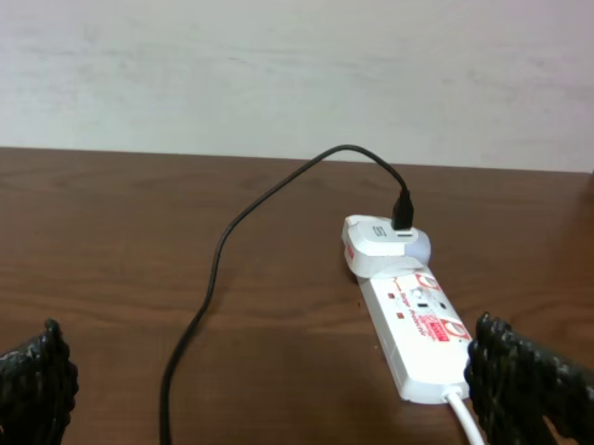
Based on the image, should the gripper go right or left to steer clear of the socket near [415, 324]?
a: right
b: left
b: left
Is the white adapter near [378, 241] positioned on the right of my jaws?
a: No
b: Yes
b: Yes
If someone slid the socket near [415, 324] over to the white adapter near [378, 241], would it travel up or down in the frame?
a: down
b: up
b: up
